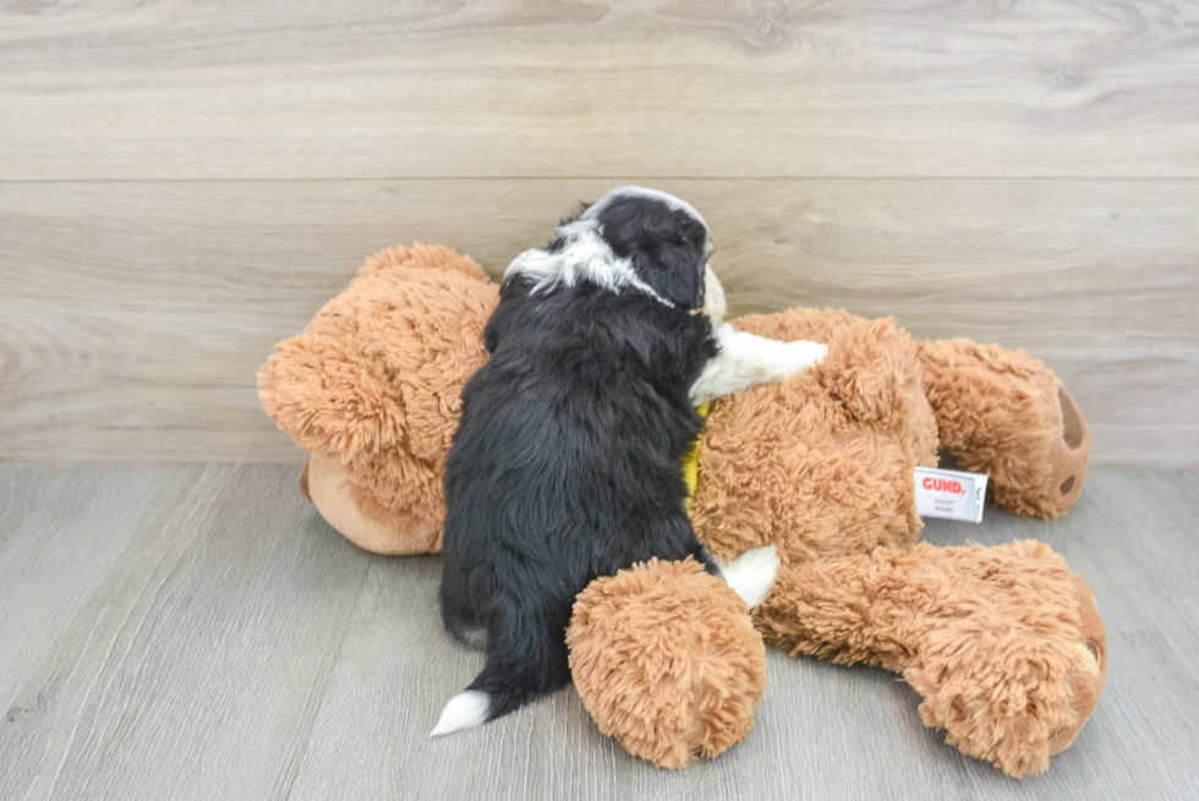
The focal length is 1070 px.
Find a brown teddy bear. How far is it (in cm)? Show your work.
Pixel: (742, 502)
Opposite edges: (264, 379), (1096, 612)
Apparent size = √((1096 - 264)² + (612 - 379)²) = 864 px
Real size ≈ 48.5 cm
Depth = focal length × real size / apparent size = 1070 × 48.5 / 864 = 60.1 cm
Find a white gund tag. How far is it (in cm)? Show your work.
Pixel: (950, 494)
Opposite edges: (916, 487), (983, 500)
Apparent size = √((983 - 916)² + (500 - 487)²) = 68 px
Real size ≈ 4.1 cm
Depth = focal length × real size / apparent size = 1070 × 4.1 / 68 = 64.5 cm
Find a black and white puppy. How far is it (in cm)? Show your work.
Pixel: (586, 437)
Opposite edges: (476, 723), (674, 198)
Apparent size = √((674 - 476)² + (723 - 198)²) = 561 px
Real size ≈ 29.5 cm
Depth = focal length × real size / apparent size = 1070 × 29.5 / 561 = 56.3 cm
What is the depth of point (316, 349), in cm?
61.5
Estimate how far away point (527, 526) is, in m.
0.546
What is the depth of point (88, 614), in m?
0.647
